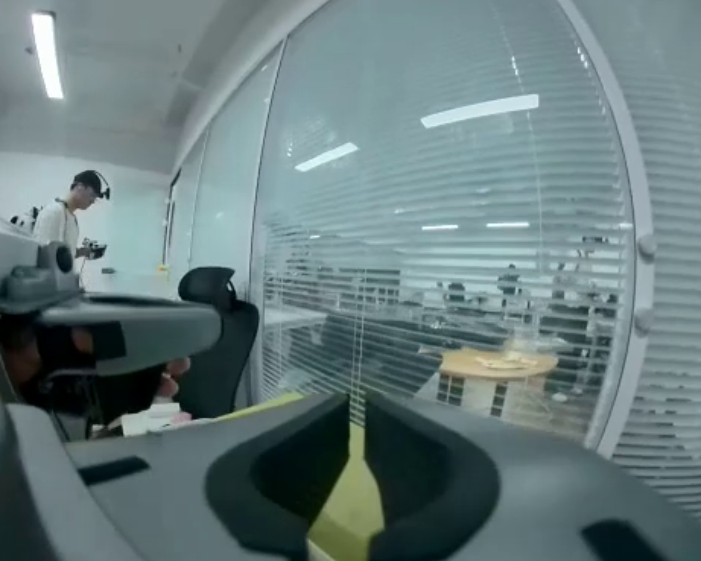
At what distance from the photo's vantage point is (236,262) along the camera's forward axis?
0.953 metres

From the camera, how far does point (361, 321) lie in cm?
55.3

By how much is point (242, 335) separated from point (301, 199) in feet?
1.678

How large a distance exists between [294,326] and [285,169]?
0.545 metres

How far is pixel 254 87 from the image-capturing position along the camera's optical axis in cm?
100.7

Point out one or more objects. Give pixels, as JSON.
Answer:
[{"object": "person", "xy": [69, 222]}]

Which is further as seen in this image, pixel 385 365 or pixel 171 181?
pixel 171 181

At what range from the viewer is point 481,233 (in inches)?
14.49

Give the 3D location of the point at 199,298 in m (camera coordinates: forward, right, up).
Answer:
(0.858, -0.624, -0.076)

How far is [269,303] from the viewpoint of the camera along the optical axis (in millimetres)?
818

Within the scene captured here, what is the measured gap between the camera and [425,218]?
17.28 inches

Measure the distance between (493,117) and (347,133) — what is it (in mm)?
375

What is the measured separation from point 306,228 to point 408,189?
33.7cm

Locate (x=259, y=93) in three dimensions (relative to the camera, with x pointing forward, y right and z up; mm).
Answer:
(950, -479, 965)

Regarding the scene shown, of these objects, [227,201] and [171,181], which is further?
[171,181]

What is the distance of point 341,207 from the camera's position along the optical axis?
0.584 m

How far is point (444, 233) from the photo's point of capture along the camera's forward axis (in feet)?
1.356

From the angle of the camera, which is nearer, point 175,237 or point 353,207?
point 353,207
